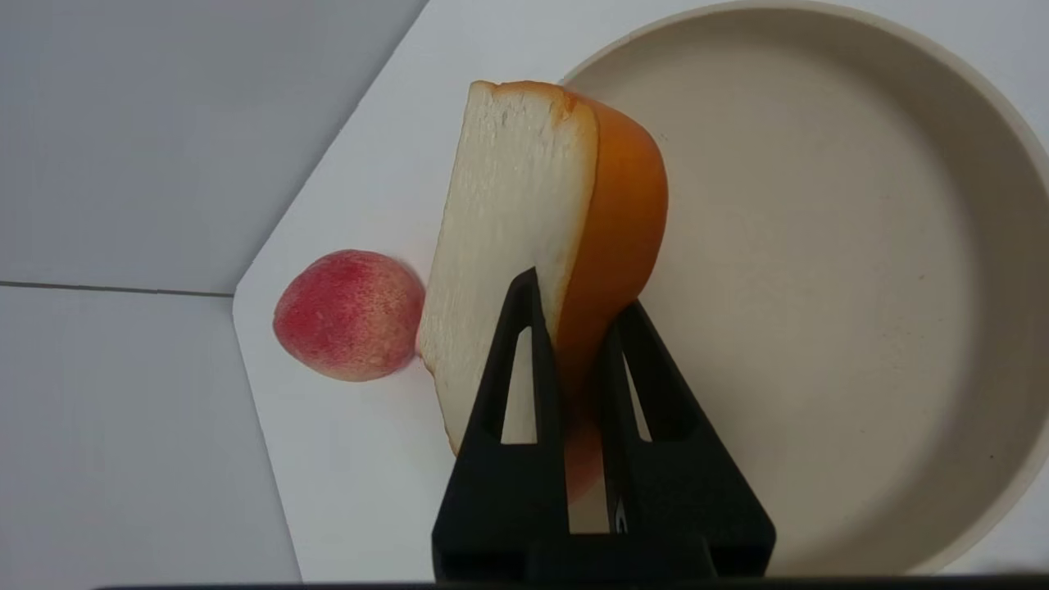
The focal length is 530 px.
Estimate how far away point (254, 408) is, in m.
0.444
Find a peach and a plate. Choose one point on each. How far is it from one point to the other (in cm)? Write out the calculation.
Peach: at (347, 312), depth ≈ 27.2 cm
Plate: at (846, 293), depth ≈ 18.0 cm
Difference across the image ≈ 20.1 cm
Depth difference = 27.2 - 18.0 = 9.2 cm
Total distance = √(difference across the image² + depth difference²) = √(20.1² + 9.2²) = 22.1 cm
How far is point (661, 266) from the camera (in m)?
0.220
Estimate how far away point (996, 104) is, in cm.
13.8
